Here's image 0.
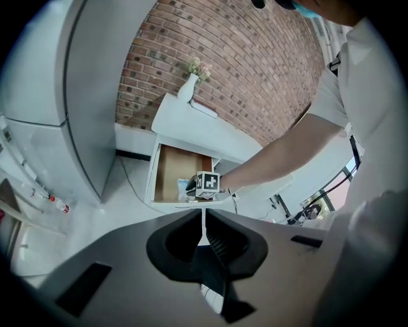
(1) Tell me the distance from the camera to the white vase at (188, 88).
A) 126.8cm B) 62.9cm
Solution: B) 62.9cm
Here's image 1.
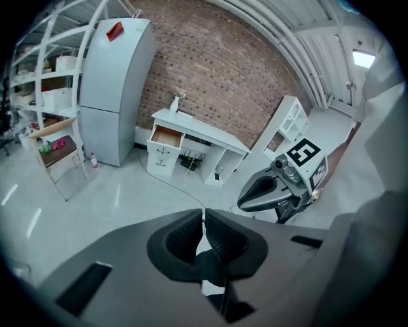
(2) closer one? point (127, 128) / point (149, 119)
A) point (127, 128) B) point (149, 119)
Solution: A) point (127, 128)
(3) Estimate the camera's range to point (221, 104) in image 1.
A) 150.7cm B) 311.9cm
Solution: A) 150.7cm
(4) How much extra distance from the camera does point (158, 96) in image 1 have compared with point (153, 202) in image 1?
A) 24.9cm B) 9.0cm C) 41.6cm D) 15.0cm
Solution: A) 24.9cm
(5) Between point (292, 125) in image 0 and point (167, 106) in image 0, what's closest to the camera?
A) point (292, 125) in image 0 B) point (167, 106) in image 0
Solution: B) point (167, 106) in image 0
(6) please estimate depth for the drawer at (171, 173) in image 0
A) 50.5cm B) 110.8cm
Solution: A) 50.5cm
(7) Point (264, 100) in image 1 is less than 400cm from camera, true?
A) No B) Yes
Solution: B) Yes
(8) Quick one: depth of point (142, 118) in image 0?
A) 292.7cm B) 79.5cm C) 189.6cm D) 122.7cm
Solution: B) 79.5cm
